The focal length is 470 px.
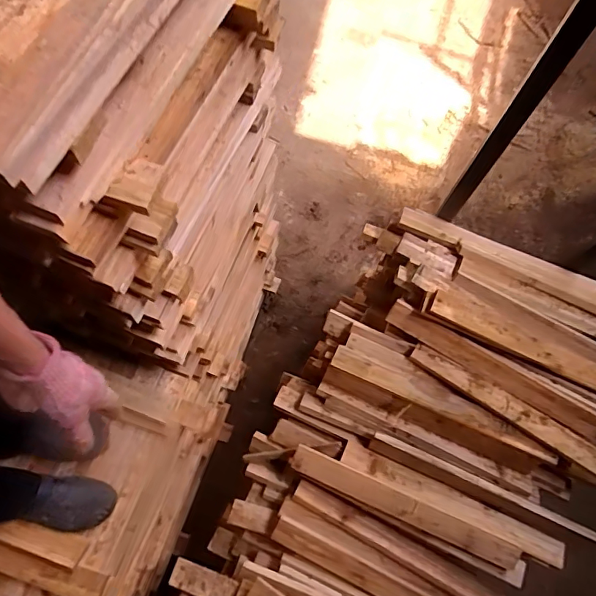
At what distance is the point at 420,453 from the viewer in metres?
0.996

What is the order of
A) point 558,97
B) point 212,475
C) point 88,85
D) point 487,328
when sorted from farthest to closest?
point 558,97 > point 212,475 > point 487,328 > point 88,85

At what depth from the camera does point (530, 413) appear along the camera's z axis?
0.977 metres

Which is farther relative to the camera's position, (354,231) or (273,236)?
(354,231)

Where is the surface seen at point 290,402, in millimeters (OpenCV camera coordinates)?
(-17, 243, 1085)

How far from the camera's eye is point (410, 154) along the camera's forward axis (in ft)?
6.441

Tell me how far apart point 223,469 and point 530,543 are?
901 mm

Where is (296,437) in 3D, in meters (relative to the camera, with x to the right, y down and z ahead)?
(-0.003, 0.318, 1.066)

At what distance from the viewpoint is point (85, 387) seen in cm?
52.7

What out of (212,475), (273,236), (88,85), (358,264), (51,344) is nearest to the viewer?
(88,85)

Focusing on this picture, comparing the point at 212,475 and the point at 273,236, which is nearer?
the point at 273,236

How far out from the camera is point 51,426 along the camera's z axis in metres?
0.881

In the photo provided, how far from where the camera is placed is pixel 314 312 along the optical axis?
1713 millimetres

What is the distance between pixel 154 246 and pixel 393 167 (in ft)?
5.031

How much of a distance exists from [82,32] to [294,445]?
2.889ft

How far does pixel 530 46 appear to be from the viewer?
2.144 meters

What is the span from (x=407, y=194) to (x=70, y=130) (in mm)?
1630

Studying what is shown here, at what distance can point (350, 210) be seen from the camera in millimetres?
1870

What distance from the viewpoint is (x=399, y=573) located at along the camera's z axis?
990 mm

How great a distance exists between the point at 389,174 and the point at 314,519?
1365 mm

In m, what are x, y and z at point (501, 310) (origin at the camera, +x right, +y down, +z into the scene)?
(0.438, 0.028, 1.011)

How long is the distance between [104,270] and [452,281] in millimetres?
737
